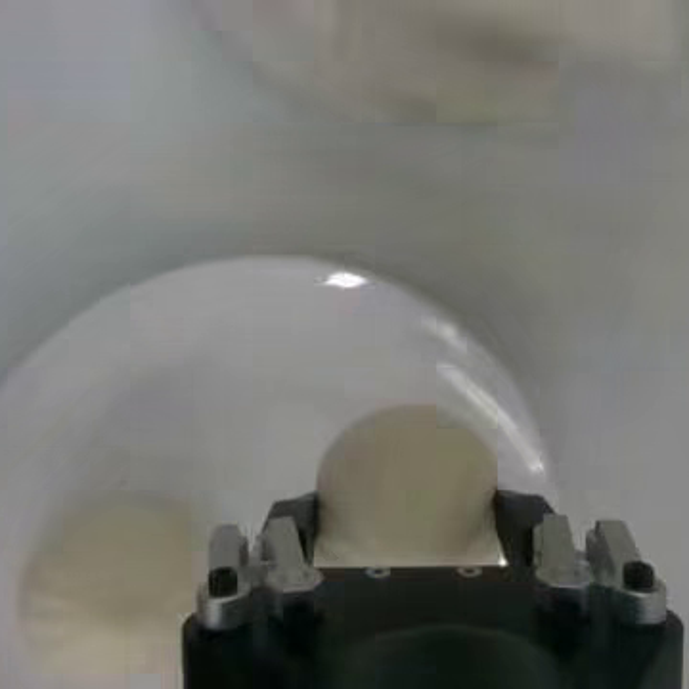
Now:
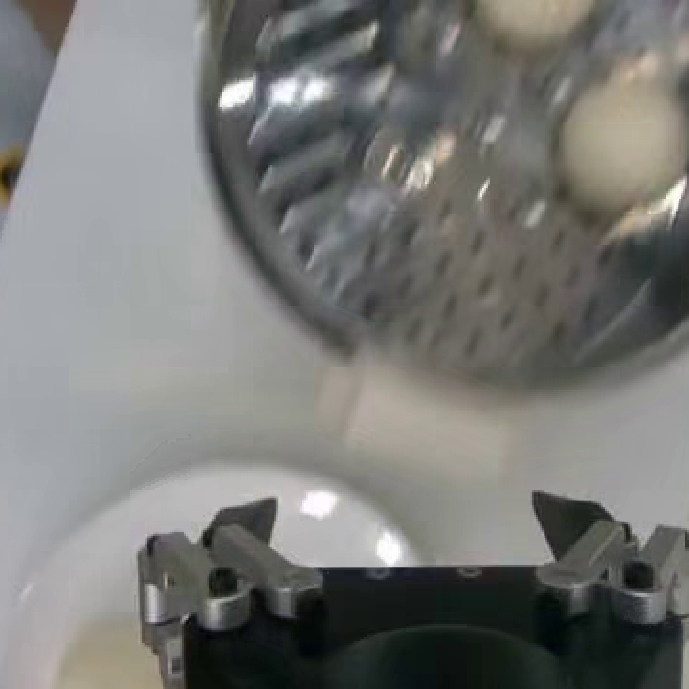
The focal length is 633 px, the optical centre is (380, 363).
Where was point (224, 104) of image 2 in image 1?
out of view
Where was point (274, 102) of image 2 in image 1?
out of view
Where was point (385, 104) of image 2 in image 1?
out of view
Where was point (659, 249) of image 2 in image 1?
out of view
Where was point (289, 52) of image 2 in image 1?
out of view
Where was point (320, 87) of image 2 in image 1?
out of view
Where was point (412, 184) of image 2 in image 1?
out of view
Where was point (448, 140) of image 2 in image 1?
out of view
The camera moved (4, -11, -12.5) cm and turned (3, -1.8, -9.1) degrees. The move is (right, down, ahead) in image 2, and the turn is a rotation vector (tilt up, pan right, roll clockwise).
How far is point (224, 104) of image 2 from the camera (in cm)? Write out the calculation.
In image 1: out of view, so can't triangulate
Depth: about 30.9 cm
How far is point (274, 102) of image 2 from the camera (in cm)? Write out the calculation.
In image 1: out of view, so can't triangulate
Depth: about 32.3 cm
